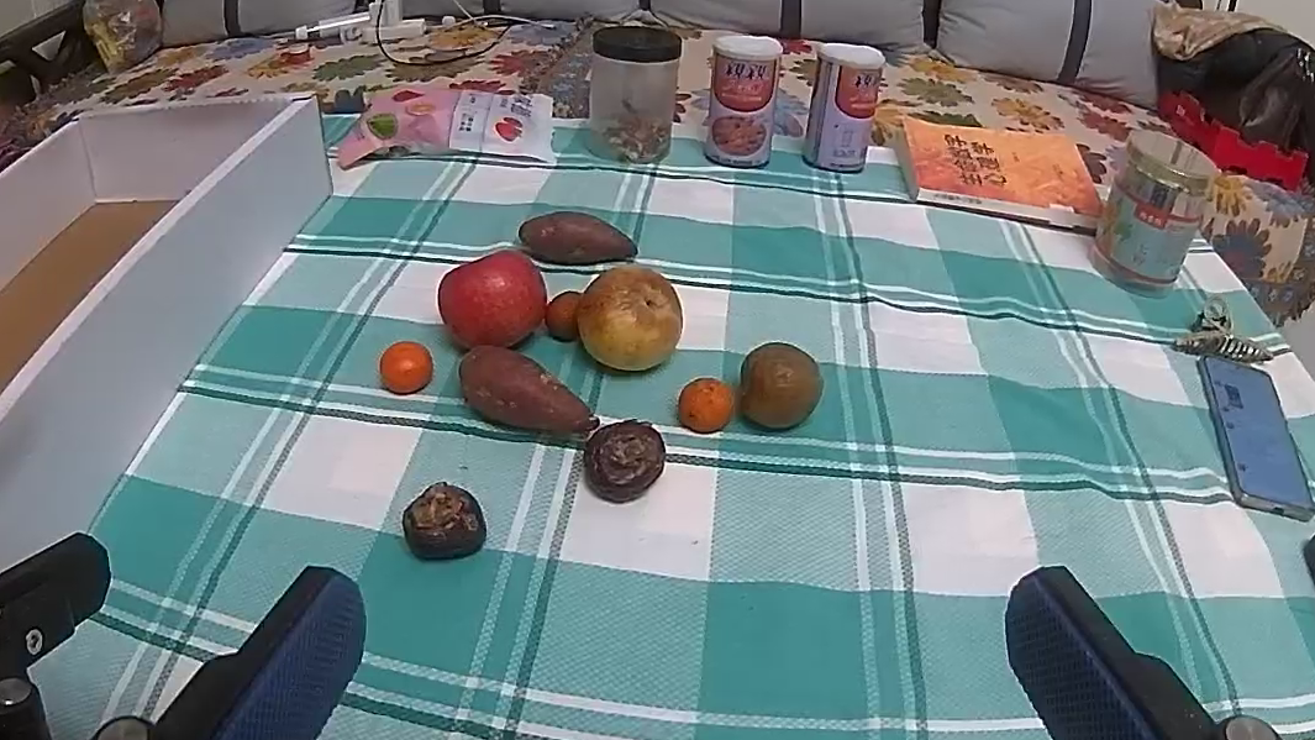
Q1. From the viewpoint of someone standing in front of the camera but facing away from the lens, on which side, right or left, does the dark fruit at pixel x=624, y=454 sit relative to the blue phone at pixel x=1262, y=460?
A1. left

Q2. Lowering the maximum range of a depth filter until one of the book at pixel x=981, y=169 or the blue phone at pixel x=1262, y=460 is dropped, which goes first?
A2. the book

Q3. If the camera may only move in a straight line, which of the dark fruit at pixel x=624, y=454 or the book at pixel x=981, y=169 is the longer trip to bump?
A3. the book

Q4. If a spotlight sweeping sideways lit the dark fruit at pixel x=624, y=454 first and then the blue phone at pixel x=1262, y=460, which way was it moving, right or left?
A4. right

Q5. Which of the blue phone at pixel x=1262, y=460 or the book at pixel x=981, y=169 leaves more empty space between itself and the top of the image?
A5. the blue phone

